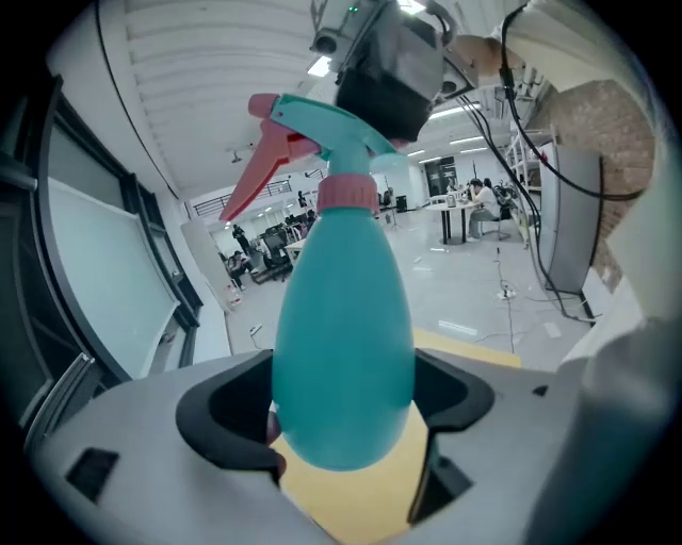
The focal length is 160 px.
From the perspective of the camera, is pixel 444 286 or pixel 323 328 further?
pixel 444 286

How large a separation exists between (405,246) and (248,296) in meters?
3.498

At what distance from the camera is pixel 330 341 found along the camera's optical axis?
68 millimetres

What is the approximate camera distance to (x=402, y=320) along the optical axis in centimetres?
7.8

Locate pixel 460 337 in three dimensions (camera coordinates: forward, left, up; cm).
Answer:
(118.2, -108.3, -58.4)

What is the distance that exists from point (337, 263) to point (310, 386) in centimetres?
6.0

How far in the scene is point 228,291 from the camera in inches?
103.26

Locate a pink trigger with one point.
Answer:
[257,161]

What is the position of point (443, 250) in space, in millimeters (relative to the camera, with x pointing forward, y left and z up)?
(2665, -1927, 413)

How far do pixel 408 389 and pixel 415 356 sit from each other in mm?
20

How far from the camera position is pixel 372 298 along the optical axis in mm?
73

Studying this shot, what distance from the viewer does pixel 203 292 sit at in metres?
2.382

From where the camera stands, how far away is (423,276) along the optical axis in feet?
7.120

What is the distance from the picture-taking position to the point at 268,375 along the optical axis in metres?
0.080

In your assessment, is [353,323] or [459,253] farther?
[459,253]

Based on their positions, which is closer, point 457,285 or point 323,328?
point 323,328

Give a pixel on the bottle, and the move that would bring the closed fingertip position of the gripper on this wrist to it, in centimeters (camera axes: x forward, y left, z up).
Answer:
(343, 342), offset (-4.2, 0.6, 2.2)

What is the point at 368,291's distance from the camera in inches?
2.89

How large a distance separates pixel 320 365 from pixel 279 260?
137.26 inches
